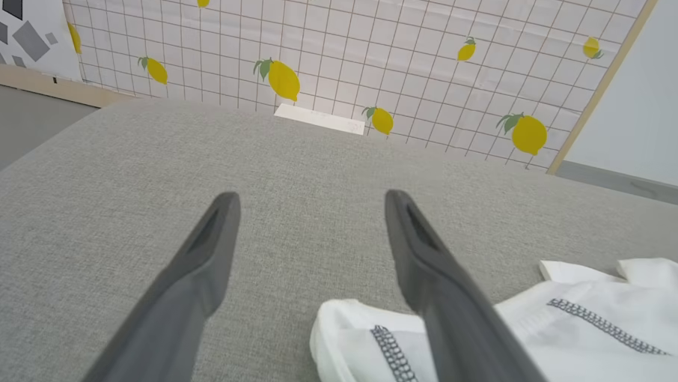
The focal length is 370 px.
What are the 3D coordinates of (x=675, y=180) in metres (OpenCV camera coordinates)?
(0.984, -0.031, 1.165)

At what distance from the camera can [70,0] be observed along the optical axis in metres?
0.831

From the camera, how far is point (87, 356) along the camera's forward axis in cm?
17.1

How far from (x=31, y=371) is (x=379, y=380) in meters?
0.165

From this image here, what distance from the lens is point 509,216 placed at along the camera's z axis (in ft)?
1.101

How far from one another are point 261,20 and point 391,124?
0.402 metres

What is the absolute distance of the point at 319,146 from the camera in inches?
14.87

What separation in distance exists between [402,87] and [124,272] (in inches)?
31.07

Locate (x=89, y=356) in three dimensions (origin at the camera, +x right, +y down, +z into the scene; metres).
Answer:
(-0.124, 0.082, 0.172)

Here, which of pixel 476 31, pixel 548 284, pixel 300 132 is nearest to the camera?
pixel 548 284

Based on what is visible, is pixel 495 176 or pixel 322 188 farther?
pixel 495 176

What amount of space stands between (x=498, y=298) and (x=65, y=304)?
261 mm

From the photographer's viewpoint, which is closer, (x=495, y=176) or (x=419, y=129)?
(x=495, y=176)

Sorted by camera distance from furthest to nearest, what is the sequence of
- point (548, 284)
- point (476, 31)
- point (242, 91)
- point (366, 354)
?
1. point (242, 91)
2. point (476, 31)
3. point (548, 284)
4. point (366, 354)

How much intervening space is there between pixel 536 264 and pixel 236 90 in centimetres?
83.6

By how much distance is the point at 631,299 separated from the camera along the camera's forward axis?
24.5 cm

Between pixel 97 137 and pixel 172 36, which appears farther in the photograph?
pixel 172 36

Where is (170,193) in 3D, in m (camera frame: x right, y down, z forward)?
(-0.133, 0.002, 0.278)

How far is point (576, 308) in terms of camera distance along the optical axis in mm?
231

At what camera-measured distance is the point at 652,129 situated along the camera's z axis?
1.080 m

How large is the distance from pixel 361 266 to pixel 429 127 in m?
0.748

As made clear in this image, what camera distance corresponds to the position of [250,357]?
7.47 inches

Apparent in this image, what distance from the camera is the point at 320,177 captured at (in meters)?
0.329
